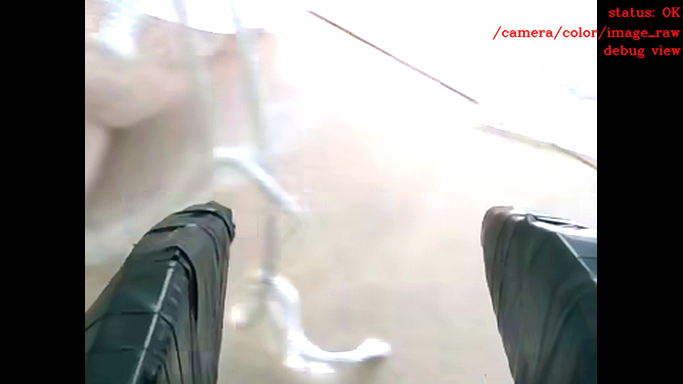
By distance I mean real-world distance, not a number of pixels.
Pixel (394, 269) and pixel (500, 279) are 7 cm apart.
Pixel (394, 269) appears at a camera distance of 17 cm.
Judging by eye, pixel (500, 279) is 10 cm from the camera.
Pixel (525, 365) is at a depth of 8 cm.
